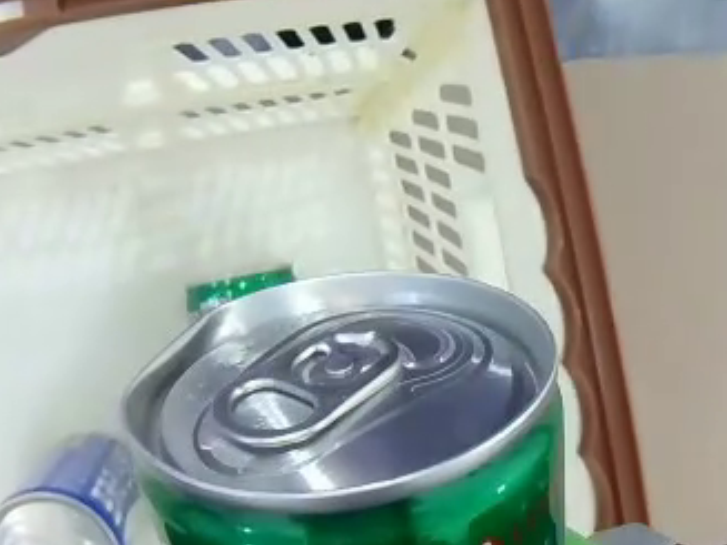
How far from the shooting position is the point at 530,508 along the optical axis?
10.5cm

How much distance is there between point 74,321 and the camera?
374mm

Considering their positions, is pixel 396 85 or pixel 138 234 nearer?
pixel 396 85

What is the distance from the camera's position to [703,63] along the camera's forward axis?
18.01 inches

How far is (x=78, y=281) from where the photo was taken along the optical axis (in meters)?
0.376

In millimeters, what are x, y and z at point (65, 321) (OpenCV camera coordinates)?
(-146, 23, 373)

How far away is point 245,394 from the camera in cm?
11.6

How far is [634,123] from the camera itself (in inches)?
17.54

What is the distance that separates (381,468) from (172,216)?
309mm

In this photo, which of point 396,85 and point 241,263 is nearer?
point 396,85

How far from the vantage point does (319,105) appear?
1.198ft

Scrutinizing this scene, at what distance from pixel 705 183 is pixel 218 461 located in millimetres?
424

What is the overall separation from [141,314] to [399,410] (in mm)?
296

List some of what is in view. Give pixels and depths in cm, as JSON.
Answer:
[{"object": "blue-and-silver can", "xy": [63, 541], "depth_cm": 24.7}]

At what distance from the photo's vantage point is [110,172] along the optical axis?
38.0cm

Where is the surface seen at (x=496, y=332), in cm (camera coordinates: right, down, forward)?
(2.1, 0.9, 12.2)

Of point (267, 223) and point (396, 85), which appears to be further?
point (267, 223)

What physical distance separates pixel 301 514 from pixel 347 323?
41 mm
